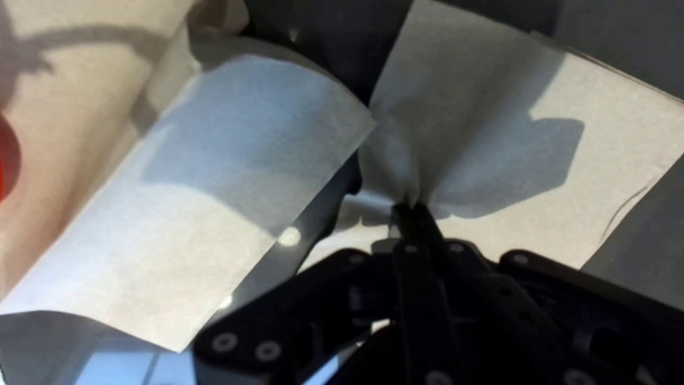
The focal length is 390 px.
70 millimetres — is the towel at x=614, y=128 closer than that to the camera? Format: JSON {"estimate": false}
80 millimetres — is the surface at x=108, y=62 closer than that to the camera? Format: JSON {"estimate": false}
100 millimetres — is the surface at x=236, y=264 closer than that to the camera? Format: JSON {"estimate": false}
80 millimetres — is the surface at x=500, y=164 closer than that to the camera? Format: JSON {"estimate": false}
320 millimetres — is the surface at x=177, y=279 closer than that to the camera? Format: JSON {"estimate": true}
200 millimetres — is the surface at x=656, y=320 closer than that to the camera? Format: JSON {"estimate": true}
